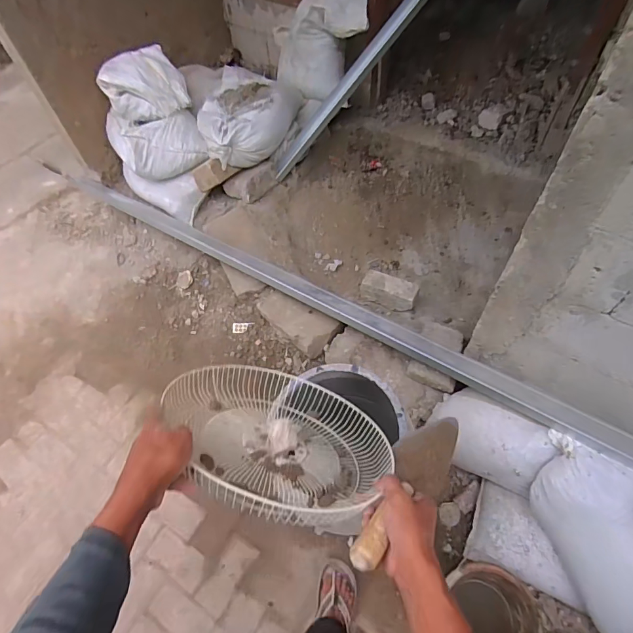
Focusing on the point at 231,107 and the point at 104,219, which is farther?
the point at 104,219

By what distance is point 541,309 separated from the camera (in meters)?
0.999

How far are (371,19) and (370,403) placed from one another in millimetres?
1548

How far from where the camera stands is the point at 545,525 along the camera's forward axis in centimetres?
107.8

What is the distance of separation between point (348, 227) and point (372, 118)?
0.610 m

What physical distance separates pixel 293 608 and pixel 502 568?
58.1 cm

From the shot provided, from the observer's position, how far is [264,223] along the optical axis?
1.761m

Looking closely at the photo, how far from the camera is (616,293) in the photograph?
2.754ft

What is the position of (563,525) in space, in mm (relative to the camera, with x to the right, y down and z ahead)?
(612, 519, 1040)

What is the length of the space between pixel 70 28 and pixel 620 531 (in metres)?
2.319

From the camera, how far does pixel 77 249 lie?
204.8 cm

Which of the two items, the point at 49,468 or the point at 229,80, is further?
the point at 229,80

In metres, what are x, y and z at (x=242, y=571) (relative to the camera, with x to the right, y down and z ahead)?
(-0.223, 0.764, 1.258)

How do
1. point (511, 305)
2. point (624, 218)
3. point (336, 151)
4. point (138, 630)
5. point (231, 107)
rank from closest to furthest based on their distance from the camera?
point (624, 218) → point (511, 305) → point (138, 630) → point (231, 107) → point (336, 151)

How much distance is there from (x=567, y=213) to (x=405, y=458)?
0.549 m

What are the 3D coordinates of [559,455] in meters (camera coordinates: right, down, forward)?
(0.611, 0.349, 1.055)

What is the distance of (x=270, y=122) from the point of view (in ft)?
5.445

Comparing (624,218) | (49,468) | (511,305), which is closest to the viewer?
(624,218)

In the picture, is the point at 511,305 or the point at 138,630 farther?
the point at 138,630

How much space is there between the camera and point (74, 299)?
72.05 inches

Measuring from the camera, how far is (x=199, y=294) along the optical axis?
5.774 feet

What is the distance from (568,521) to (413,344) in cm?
58.7

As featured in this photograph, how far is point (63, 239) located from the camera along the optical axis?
2106 millimetres
